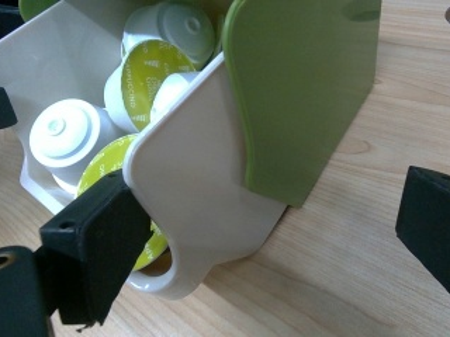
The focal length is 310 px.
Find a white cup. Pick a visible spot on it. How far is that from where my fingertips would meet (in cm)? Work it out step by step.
Where the fingertips would meet: pixel (267, 186), depth ≈ 11.2 cm
White cup: pixel (72, 131), depth ≈ 15.1 cm
Ahead = object depth − fingertip depth = 15.1 − 11.2 = 3.9 cm
Right of the fingertips ≈ -9.3 cm
Down from the fingertips ≈ -2.5 cm
Straight-line distance = √(ahead² + right² + down²) = √(3.9² + (-9.3)² + (-2.5)²) = 10.4 cm
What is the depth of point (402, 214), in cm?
9.2
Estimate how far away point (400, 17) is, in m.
0.27
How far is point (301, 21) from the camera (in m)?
0.11
